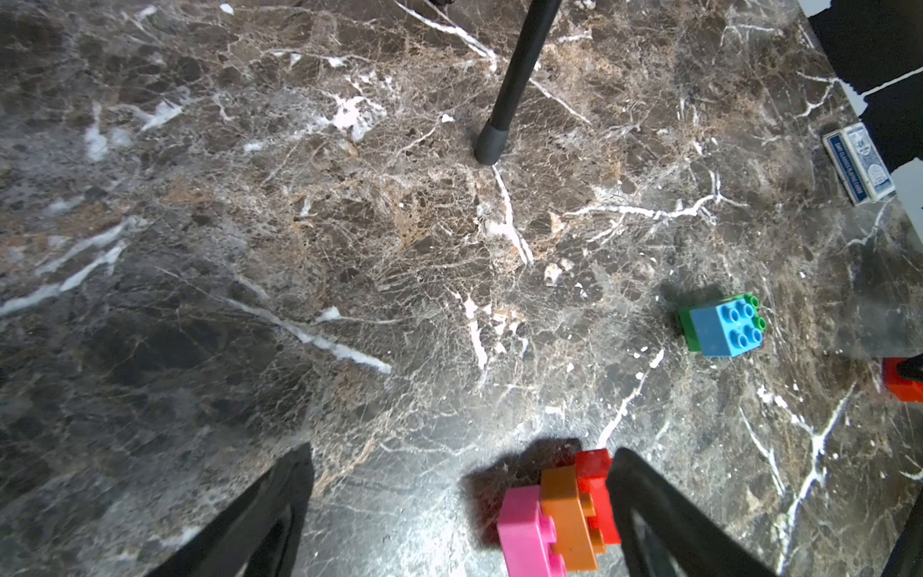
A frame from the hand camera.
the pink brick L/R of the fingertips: right
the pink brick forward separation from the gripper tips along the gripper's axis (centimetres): 2.1
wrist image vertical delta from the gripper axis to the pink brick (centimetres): 7.2 down
